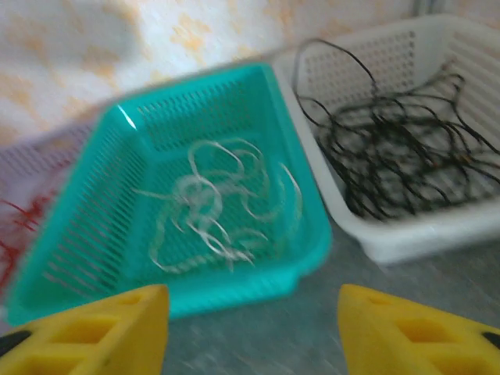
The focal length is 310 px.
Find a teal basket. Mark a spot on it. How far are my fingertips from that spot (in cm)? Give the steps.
Where the fingertips would meet: pixel (254, 299), depth ≈ 9.3 cm
Teal basket: pixel (235, 285), depth ≈ 20.6 cm
Ahead = object depth - fingertip depth = 20.6 - 9.3 = 11.3 cm
Right of the fingertips ≈ -1.2 cm
Down from the fingertips ≈ 3.3 cm
Distance = sqrt(ahead^2 + right^2 + down^2) = sqrt(11.3^2 + (-1.2)^2 + 3.3^2) = 11.8 cm
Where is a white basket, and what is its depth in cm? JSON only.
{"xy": [414, 235], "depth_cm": 20.4}
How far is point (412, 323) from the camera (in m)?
0.070
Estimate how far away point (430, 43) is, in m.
0.441
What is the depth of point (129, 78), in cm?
47.8
